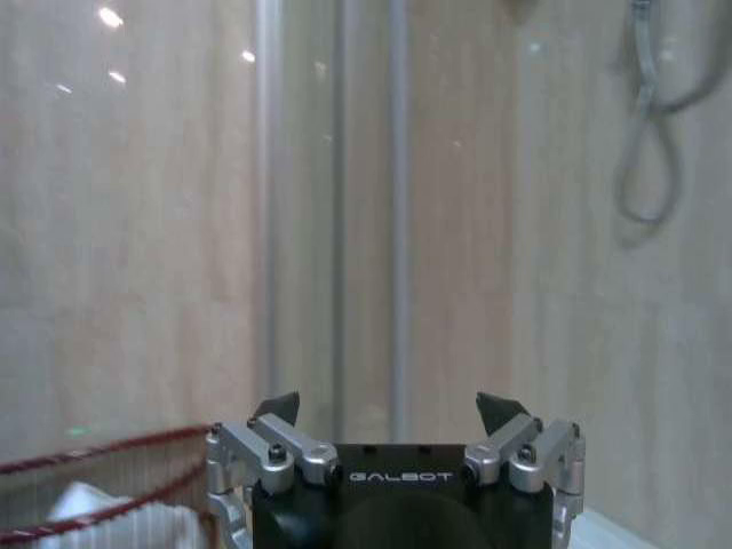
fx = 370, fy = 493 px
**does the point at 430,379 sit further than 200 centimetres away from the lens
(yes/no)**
no

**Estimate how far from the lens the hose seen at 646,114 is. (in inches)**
Roughly 36 inches.

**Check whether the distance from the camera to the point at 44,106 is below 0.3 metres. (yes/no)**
no

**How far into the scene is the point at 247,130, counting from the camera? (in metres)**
I'd estimate 0.82 metres.

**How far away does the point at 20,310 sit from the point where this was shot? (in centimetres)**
I'd say 64 centimetres.

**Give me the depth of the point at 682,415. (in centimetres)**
I'd estimate 83 centimetres.

